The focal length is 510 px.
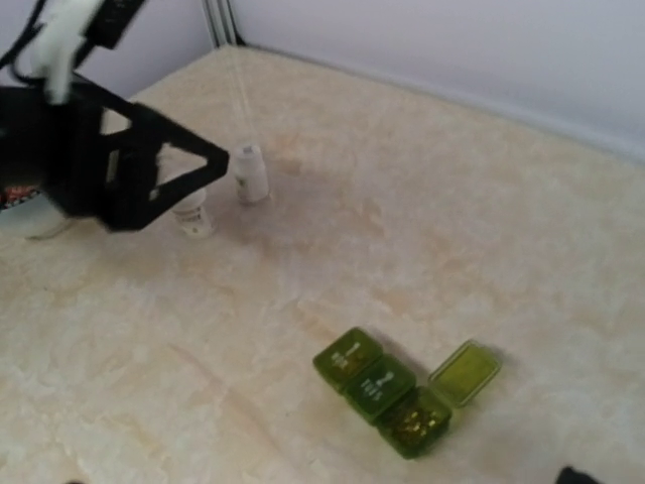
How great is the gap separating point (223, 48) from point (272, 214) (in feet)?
1.434

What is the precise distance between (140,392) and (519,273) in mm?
295

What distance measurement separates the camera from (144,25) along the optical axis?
72.8 centimetres

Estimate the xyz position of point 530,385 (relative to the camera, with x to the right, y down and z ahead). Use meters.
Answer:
(0.137, 0.092, 0.310)

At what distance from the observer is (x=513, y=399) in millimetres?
305

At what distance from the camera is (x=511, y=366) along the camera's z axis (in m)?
0.322

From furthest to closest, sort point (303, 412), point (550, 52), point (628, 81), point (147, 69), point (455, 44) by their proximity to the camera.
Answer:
point (147, 69) → point (455, 44) → point (550, 52) → point (628, 81) → point (303, 412)

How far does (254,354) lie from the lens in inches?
14.22

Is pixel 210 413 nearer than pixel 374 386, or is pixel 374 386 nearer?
pixel 374 386

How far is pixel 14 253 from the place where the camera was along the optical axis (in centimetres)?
48.9

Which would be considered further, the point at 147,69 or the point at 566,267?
the point at 147,69

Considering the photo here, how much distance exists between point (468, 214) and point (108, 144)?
0.298 meters

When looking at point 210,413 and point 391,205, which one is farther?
point 391,205

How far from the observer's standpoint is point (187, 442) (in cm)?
31.8

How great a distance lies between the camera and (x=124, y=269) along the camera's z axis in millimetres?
446

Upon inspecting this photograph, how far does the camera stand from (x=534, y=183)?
0.449 meters

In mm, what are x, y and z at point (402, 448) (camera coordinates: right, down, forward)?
(48, 116, 276)

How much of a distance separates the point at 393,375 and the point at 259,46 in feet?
2.161

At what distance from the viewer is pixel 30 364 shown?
1.250 ft

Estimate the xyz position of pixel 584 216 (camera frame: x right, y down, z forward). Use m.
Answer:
(0.227, -0.022, 0.409)

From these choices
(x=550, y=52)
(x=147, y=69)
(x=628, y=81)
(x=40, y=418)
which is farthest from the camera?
(x=147, y=69)

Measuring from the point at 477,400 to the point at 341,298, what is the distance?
127 mm

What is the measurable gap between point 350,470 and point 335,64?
57.4 cm
